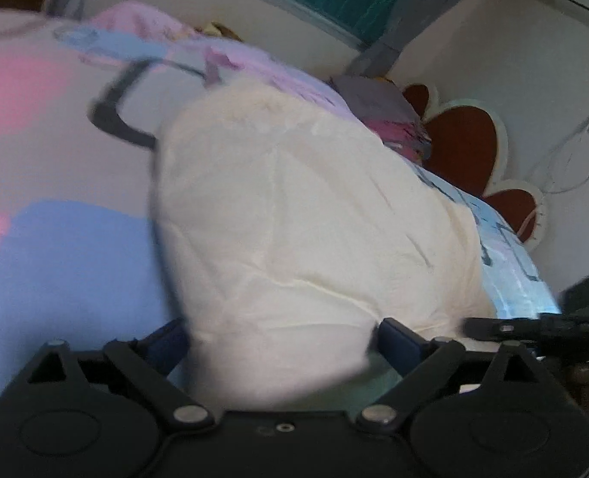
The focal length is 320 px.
> how far apart point (441,100) and the bed located at (44,230)
In metres, please.
2.06 m
> Find the distance between the red heart-shaped headboard located at (461,149) and the camera. In metres, please.
1.51 m
> Which is at a greater distance from the camera, point (178,269) or point (127,356)?
Point (178,269)
